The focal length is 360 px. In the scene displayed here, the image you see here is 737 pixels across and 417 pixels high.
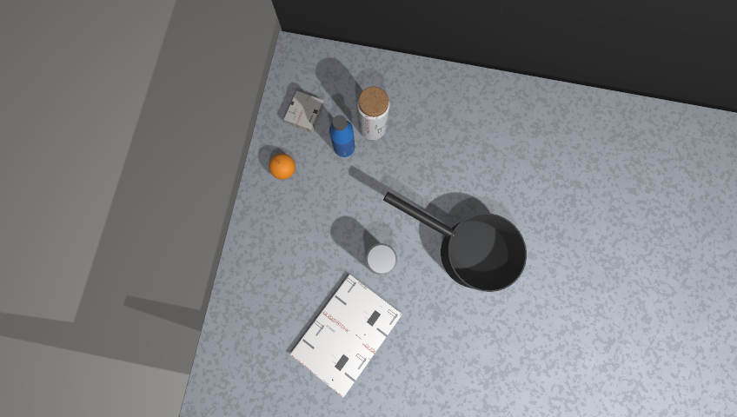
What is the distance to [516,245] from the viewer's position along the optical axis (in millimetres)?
823

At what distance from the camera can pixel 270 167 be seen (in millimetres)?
859

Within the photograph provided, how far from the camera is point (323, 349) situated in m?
0.822

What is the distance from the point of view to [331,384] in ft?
2.658

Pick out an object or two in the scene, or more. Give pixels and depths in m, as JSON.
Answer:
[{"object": "jar", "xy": [373, 113], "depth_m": 0.775}, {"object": "pot", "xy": [476, 248], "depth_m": 0.876}, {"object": "box", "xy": [304, 111], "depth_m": 0.905}, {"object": "book", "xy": [346, 335], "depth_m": 0.828}]

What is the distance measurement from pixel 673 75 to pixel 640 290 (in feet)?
1.765

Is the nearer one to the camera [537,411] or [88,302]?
[537,411]

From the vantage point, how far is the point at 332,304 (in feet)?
2.753

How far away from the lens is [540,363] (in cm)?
83.6

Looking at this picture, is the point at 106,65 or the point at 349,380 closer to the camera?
the point at 349,380

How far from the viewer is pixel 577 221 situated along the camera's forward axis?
89.2 cm

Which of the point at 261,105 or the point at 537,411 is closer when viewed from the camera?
the point at 537,411

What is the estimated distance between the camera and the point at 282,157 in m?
0.857

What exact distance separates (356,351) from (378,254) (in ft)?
0.800

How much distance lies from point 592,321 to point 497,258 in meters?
0.262

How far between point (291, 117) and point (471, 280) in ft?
1.940

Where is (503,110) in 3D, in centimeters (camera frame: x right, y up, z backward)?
(35.0, 25.4, -94.0)

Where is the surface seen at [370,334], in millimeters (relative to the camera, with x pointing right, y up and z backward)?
(5, -287, -829)
